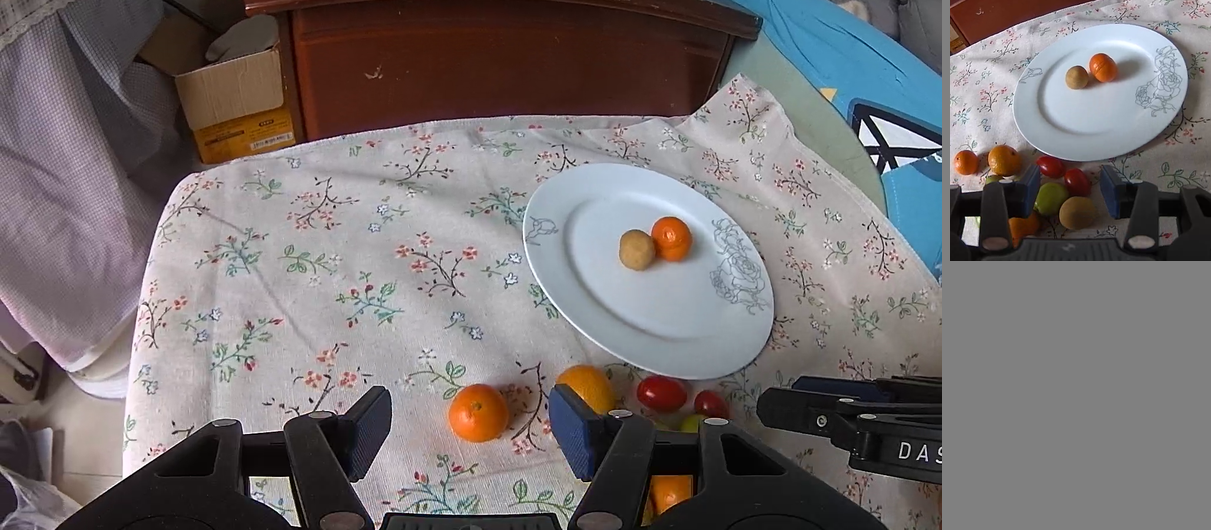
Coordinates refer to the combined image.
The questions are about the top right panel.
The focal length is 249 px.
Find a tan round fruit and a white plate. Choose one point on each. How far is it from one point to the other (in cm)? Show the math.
Tan round fruit: pixel (1077, 77), depth ≈ 27.3 cm
White plate: pixel (1071, 118), depth ≈ 26.6 cm
Gap in the image plane ≈ 4.5 cm
Depth gap = 27.3 − 26.6 = 0.7 cm
Total distance = √(gap in the image plane² + depth gap²) = √(4.5² + 0.7²) = 4.6 cm
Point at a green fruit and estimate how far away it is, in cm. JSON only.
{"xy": [1052, 199], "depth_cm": 19.7}
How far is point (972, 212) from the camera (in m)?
0.09
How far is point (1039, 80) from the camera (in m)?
0.31
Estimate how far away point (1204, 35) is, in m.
0.27
